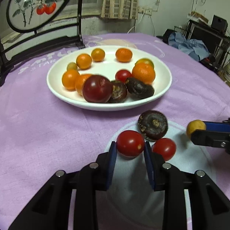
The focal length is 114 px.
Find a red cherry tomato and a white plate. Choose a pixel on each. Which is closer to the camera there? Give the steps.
Red cherry tomato: pixel (130, 143), depth: about 10.8 cm
White plate: pixel (164, 90), depth: about 16.7 cm
Compare the depths: 10.8 < 16.7
Closer: red cherry tomato
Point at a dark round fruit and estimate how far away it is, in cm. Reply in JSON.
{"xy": [153, 125], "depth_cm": 14.5}
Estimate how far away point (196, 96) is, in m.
0.232
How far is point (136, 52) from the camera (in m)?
0.289
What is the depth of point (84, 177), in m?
0.061
